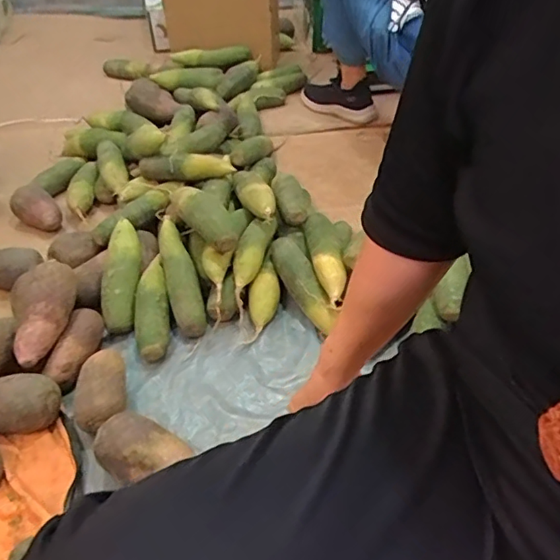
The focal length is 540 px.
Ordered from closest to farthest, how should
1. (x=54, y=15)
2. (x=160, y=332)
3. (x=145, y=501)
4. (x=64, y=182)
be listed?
(x=145, y=501)
(x=160, y=332)
(x=64, y=182)
(x=54, y=15)

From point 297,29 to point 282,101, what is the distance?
668 mm

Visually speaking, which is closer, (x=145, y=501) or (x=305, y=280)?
(x=145, y=501)

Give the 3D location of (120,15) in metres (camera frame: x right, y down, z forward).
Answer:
(-0.631, -1.043, 2.117)

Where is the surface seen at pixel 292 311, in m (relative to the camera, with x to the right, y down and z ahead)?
(0.022, 0.055, 0.948)

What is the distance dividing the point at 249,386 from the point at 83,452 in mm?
250

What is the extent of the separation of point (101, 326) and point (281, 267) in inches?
12.58

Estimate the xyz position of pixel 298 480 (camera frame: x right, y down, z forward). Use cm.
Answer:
(0.9, 9.9, 26.3)

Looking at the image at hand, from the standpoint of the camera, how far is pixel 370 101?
150.2 cm

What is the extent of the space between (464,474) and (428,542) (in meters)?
0.046

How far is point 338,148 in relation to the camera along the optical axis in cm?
138.2

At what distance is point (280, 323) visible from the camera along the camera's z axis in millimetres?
913

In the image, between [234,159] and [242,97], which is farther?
[242,97]

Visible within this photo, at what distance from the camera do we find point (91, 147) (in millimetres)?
1266

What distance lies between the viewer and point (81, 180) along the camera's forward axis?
120.0cm

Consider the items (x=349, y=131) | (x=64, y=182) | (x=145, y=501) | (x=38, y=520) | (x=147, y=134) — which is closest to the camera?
(x=145, y=501)

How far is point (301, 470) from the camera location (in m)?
0.269

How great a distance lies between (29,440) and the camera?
2.470 ft

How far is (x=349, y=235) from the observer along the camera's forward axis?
1.045 m

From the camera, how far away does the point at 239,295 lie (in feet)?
2.954

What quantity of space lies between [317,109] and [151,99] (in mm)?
466

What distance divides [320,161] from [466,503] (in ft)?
3.594

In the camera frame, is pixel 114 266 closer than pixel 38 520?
No
